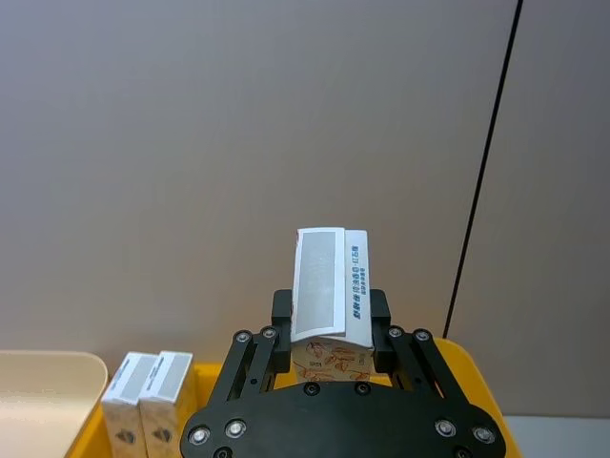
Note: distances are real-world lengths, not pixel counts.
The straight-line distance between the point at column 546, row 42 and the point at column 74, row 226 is 42.9 centimeters.
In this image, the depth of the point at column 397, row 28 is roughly 27.3 centimeters.
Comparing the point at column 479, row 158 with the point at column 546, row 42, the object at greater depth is the point at column 479, row 158.
